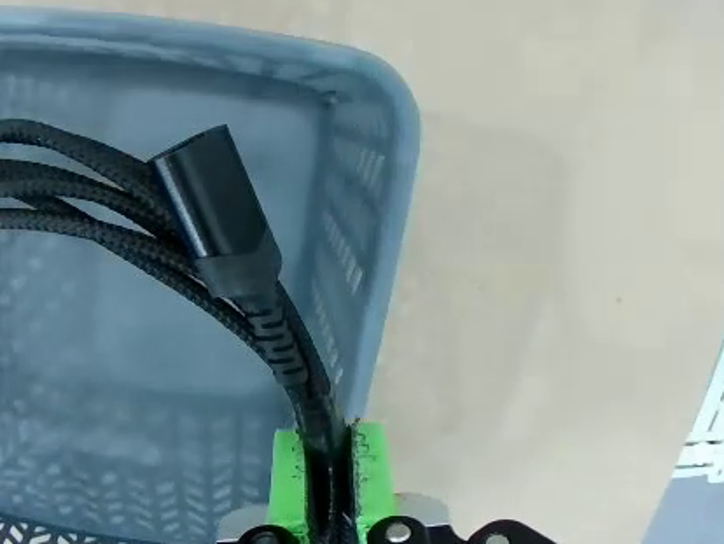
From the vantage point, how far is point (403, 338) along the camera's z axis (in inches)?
13.34

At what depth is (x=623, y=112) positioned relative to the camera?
0.316m

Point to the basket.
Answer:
(371, 109)

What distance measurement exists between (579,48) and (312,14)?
0.453 feet

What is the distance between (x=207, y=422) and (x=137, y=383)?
0.044 meters

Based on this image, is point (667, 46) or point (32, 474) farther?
point (32, 474)

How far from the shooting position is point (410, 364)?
345 mm

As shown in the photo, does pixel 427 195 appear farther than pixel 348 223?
Yes

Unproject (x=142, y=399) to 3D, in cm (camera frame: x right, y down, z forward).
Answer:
(-11.9, 7.0, 32.6)

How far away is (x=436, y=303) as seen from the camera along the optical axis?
0.335 metres

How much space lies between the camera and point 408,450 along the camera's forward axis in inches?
14.33

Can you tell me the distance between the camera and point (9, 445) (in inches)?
12.72

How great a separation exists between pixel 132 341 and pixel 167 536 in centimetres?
13.4

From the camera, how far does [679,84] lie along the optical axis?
0.316 metres

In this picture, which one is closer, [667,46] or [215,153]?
[215,153]

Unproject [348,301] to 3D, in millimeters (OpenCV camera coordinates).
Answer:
(-5, 10, 222)

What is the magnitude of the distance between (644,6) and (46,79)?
1.017 ft

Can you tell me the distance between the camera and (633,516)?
1.366 feet
